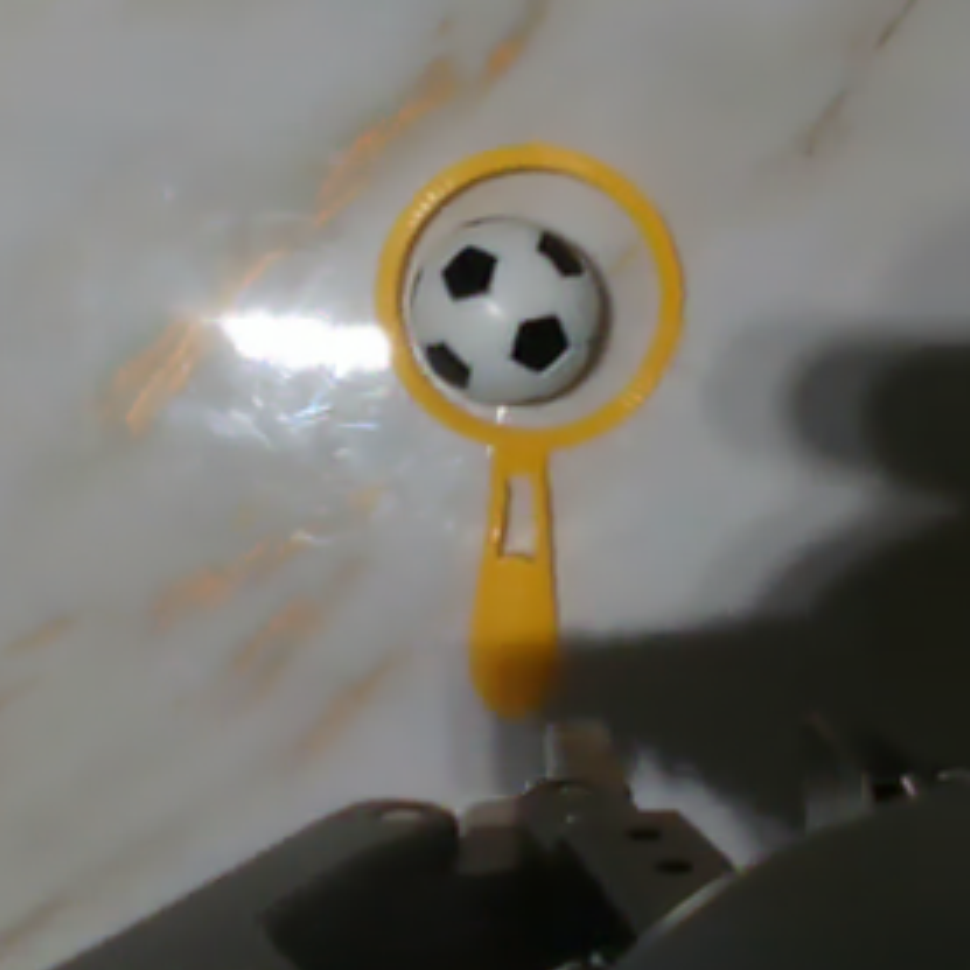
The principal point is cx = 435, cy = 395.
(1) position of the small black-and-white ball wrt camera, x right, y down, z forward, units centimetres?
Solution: (1.4, -1.6, 27.8)
